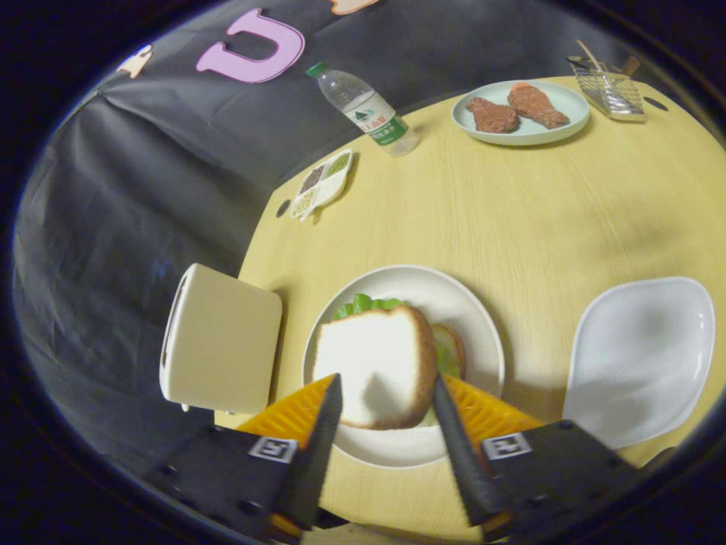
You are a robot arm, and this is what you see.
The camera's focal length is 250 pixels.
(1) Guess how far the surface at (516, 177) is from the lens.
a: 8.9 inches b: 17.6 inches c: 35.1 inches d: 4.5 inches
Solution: a: 8.9 inches
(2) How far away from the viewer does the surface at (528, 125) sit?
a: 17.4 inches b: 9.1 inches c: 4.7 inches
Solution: b: 9.1 inches
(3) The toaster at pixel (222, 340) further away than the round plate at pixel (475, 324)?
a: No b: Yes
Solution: b: Yes
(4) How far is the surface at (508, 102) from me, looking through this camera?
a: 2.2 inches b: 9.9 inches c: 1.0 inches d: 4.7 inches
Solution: b: 9.9 inches
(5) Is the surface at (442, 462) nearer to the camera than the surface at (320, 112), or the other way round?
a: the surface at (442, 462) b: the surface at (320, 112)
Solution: a: the surface at (442, 462)
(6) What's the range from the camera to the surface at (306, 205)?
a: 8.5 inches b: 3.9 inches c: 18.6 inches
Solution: c: 18.6 inches
